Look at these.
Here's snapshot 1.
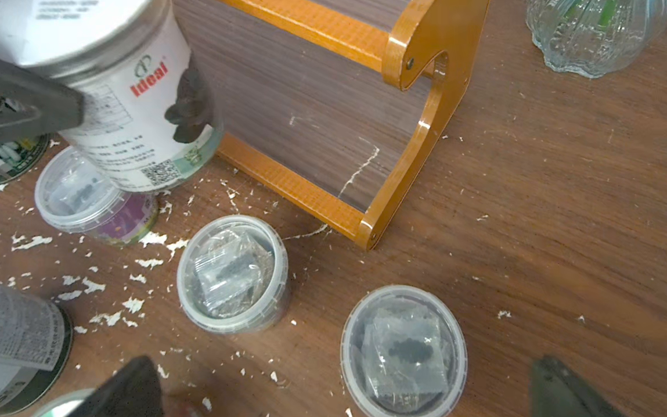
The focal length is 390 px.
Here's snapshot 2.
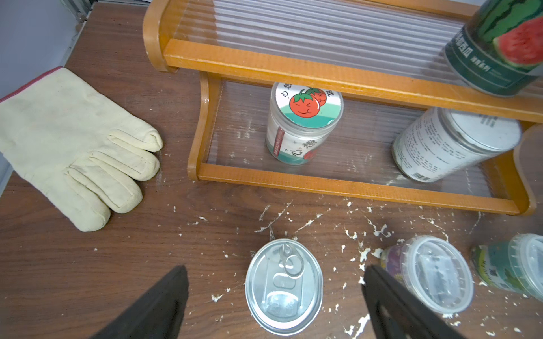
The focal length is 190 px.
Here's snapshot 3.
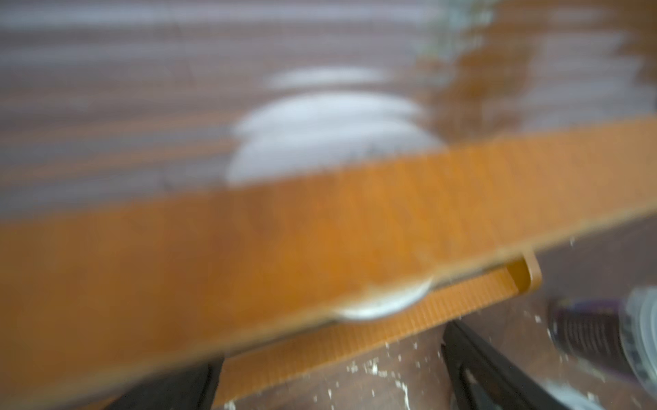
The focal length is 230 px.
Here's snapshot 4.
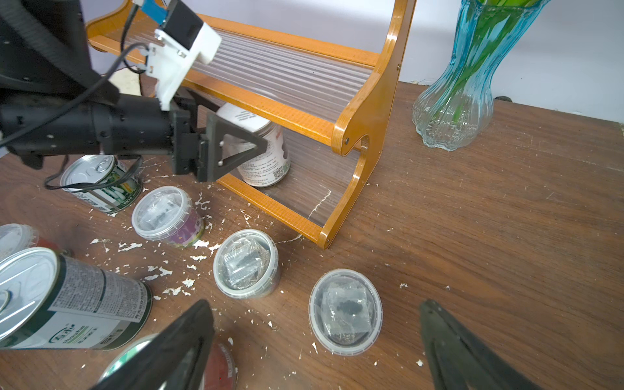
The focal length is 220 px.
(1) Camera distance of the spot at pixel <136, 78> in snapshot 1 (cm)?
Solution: About 17.5 cm.
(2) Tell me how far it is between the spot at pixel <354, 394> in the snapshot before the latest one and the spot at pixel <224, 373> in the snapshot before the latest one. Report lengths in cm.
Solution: Roughly 8.9 cm in a straight line.
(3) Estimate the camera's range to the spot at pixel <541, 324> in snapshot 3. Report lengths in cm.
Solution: That's 20.0 cm.
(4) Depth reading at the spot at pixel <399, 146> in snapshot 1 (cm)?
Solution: The depth is 34.9 cm.
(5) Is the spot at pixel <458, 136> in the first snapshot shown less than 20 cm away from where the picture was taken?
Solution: No.
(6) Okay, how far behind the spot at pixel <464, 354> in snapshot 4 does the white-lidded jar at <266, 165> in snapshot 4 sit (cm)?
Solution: 25.4 cm farther.
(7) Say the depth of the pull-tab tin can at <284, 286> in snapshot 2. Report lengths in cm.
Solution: It's 18.3 cm away.
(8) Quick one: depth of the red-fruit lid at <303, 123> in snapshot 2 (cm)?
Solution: About 20.2 cm.
